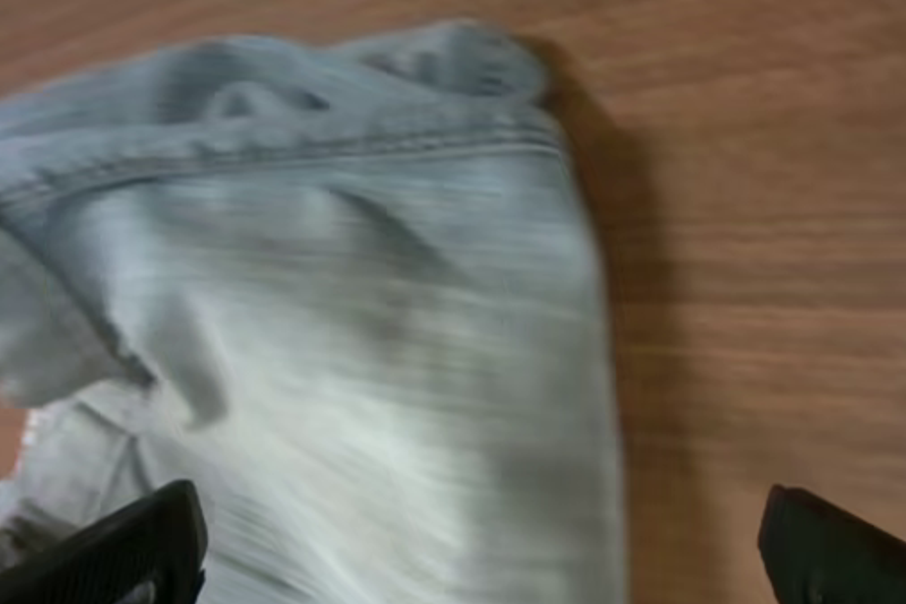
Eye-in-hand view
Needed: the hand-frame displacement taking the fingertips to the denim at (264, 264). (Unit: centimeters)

Left by 6.1 cm, up by 1.6 cm, forward by 7.0 cm

